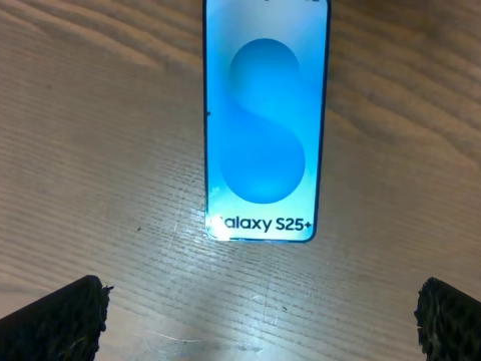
[request] Move the jaws to point at the phone at (266, 50): how far each way (metres)? Answer in a sentence.
[reply] The in-plane displacement between the gripper axis and the phone at (266, 50) amounts to 0.001 m right and 0.057 m up.
